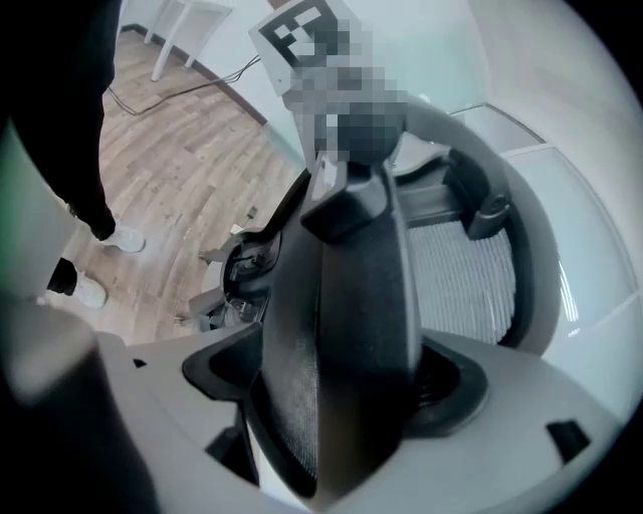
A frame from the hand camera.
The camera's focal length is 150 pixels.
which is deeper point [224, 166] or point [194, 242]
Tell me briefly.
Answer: Probably point [224, 166].
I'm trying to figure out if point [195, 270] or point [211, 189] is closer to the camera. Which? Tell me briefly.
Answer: Point [195, 270] is in front.
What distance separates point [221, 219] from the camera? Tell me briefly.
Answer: It's 33.5 in away.
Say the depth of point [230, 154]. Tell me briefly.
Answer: It's 36.8 in away.
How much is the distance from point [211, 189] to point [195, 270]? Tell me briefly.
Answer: Around 20.9 in.
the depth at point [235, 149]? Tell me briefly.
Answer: 38.4 in.
